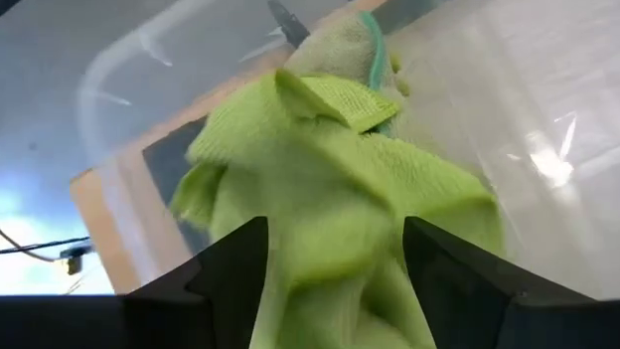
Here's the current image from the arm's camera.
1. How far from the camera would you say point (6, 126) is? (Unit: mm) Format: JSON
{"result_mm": 1470}
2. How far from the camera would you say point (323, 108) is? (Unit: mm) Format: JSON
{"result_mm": 119}
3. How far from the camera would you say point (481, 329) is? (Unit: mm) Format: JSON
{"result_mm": 66}
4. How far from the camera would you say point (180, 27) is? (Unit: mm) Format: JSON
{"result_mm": 157}
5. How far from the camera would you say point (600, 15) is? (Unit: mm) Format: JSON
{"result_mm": 243}
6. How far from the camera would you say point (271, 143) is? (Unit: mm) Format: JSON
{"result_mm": 117}
